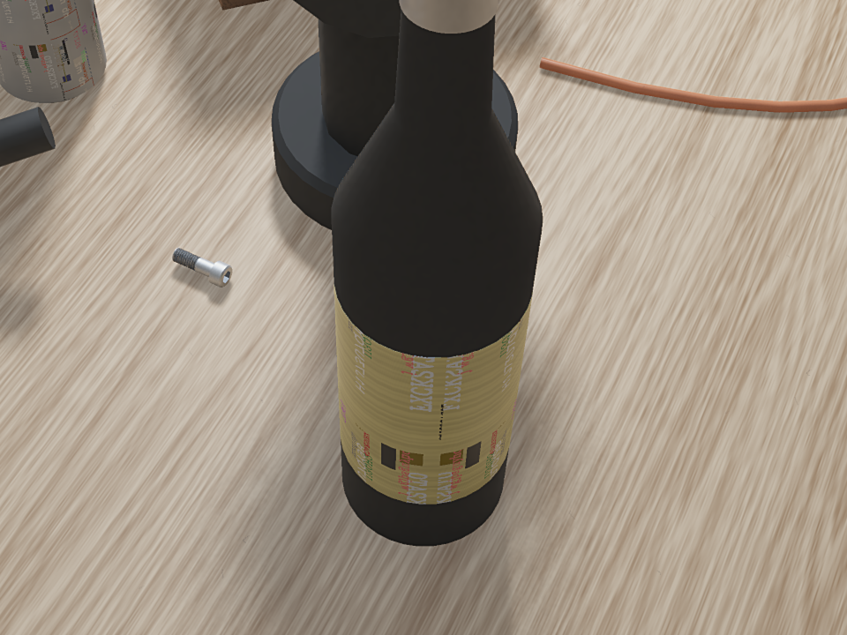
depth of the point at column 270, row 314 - 68.7 centimeters
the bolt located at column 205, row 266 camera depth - 69.1 centimeters
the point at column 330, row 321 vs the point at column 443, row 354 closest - the point at column 443, row 354
